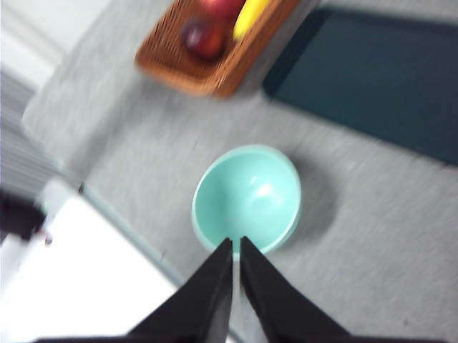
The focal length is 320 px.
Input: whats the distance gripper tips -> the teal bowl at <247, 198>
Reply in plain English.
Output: Right now, the teal bowl at <247, 198> is 26 centimetres from the gripper tips.
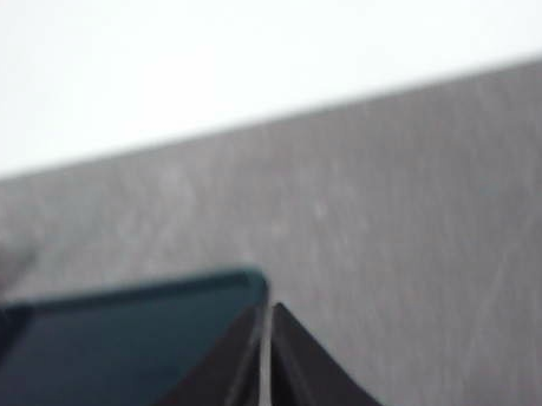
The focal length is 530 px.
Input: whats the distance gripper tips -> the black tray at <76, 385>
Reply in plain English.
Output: Right now, the black tray at <76, 385> is 30 centimetres from the gripper tips.
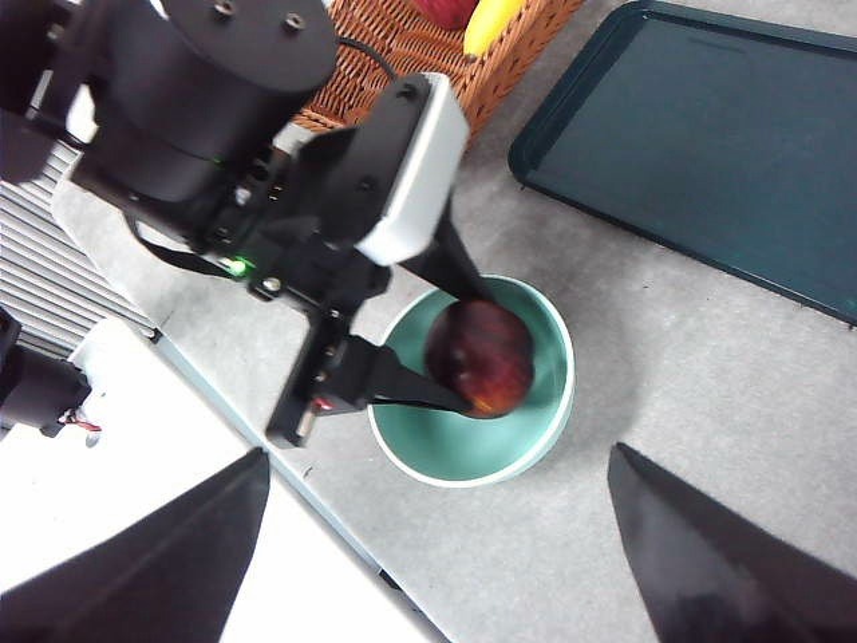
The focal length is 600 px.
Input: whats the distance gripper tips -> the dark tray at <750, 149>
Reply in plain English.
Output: Right now, the dark tray at <750, 149> is 33 centimetres from the gripper tips.
